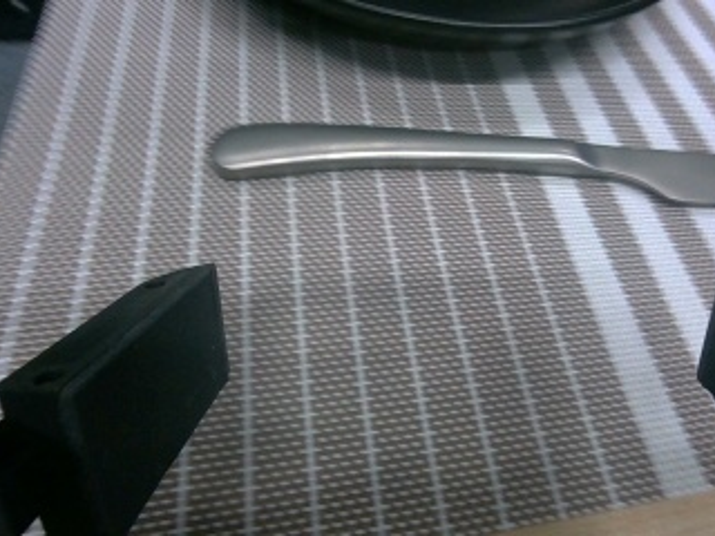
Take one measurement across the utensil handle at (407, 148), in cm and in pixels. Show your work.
Real span ~ 10.9 cm
Opposite edges: (213, 151), (575, 146)
Apparent span = sqrt((575 - 213)**2 + (151 - 146)**2) = 362 px
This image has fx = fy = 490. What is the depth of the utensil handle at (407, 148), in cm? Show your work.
Distance = focal length * real span / apparent span = 490 * 10.9 / 362 = 14.8 cm
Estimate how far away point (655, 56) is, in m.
0.194
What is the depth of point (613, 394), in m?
0.118
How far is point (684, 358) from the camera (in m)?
0.125
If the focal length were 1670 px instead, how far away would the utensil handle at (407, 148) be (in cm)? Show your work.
Distance = focal length * real span / apparent span = 1670 * 10.9 / 362 = 50.3 cm
